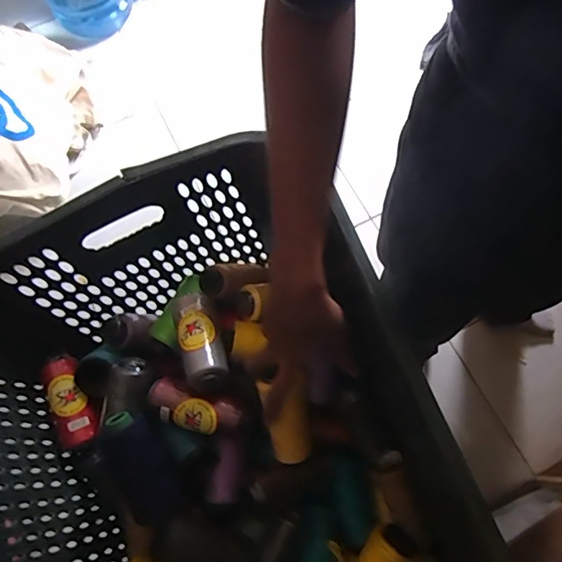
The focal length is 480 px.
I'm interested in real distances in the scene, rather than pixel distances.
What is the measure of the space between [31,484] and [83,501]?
0.257 ft

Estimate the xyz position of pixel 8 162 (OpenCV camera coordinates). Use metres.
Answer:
(-0.660, -0.287, 1.238)

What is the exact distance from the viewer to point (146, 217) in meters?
0.536

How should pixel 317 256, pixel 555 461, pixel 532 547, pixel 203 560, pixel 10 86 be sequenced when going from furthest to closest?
pixel 10 86, pixel 555 461, pixel 532 547, pixel 203 560, pixel 317 256

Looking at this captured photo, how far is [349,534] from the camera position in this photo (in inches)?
22.29

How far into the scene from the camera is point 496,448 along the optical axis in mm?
1113

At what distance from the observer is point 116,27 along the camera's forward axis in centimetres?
168.9

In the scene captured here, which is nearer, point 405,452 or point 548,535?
point 405,452

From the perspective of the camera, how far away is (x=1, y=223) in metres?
1.323

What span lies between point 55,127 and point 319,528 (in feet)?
4.305

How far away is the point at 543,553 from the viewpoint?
72.6 cm

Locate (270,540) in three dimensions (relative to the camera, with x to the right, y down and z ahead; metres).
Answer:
(-0.012, 0.298, 0.544)

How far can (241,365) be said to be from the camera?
537 millimetres

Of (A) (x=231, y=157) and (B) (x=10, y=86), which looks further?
(B) (x=10, y=86)

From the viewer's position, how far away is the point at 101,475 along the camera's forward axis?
22.10 inches

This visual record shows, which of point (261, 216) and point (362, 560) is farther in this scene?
point (261, 216)

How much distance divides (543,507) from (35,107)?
1.552 m

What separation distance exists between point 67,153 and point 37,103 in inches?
5.65

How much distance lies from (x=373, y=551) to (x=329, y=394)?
0.572 feet

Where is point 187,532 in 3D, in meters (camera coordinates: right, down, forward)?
(-0.095, 0.257, 0.488)

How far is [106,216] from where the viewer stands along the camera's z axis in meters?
0.510

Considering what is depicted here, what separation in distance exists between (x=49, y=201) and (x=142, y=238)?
853 mm

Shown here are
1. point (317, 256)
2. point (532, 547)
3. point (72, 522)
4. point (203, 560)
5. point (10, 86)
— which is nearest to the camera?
point (317, 256)
